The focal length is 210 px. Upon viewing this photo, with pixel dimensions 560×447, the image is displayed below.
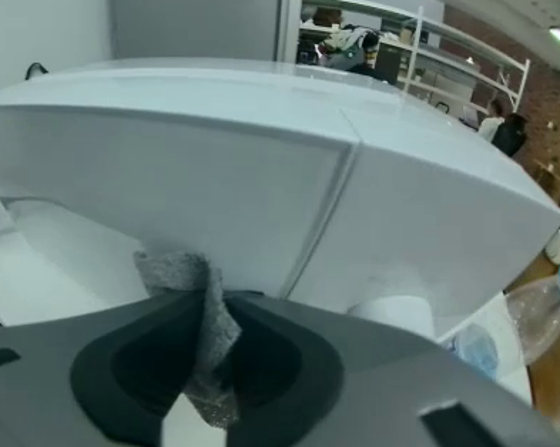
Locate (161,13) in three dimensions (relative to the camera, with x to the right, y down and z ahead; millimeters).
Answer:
(-298, -605, 369)

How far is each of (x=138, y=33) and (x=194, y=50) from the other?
0.654 ft

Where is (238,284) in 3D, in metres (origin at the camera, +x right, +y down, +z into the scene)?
(-0.019, 0.030, 0.104)

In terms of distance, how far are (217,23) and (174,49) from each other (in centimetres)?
15.4

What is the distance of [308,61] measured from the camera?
163.3cm

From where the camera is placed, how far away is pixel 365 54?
1.147 meters

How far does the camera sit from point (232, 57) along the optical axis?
0.495m

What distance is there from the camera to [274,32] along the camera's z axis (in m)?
0.456

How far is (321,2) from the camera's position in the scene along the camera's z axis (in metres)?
2.007

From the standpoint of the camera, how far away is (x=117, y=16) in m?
0.337

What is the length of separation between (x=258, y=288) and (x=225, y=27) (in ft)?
2.191

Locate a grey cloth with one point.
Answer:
(181, 276)

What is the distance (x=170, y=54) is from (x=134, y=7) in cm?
19.8

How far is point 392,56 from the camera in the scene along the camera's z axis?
86.81 inches

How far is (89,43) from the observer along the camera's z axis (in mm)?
349
